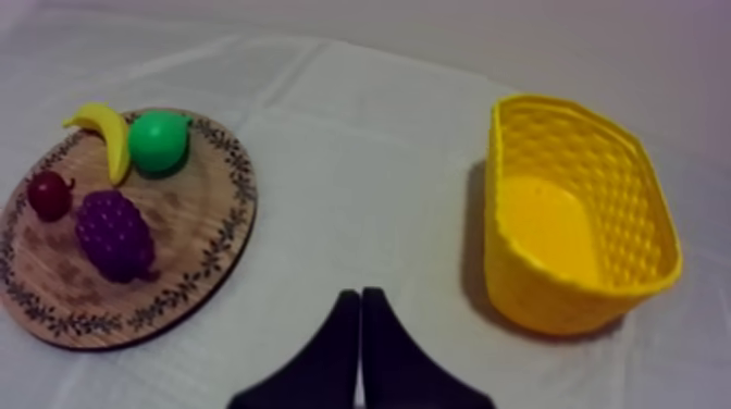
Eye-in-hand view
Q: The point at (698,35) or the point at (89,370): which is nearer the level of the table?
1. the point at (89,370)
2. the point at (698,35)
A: 1.
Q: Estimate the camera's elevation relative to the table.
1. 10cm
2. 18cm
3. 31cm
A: 3.
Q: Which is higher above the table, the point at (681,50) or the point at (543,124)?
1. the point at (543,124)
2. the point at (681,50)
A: 2.
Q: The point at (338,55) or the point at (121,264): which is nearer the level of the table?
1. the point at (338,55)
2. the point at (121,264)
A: 1.
